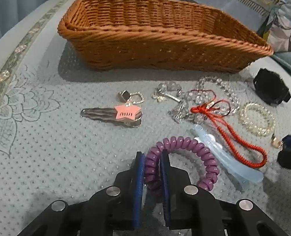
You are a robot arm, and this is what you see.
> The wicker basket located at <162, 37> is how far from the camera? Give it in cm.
About 15.7 cm.
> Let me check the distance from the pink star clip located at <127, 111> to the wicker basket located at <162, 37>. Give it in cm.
About 7.8 cm.
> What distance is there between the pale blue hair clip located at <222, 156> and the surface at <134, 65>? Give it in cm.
About 14.4 cm.
